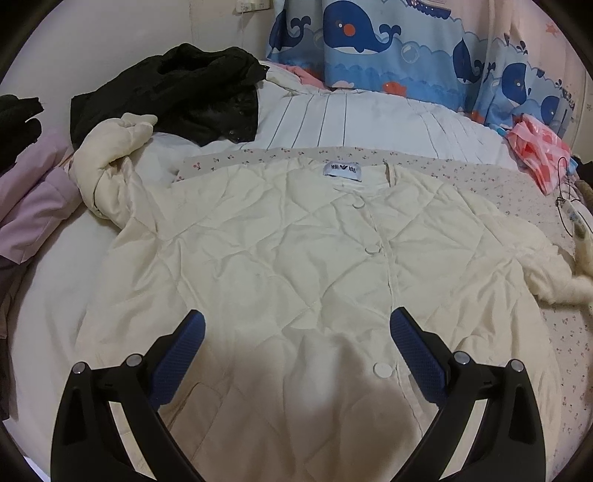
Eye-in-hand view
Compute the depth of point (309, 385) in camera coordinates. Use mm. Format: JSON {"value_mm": 138}
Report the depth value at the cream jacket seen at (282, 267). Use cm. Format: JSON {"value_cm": 21.2}
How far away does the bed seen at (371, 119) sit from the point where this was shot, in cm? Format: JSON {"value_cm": 51.4}
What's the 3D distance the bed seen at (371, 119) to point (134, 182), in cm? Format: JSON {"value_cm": 56.1}
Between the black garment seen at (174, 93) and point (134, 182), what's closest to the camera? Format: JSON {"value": "point (134, 182)"}
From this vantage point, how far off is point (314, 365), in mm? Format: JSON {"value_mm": 148}
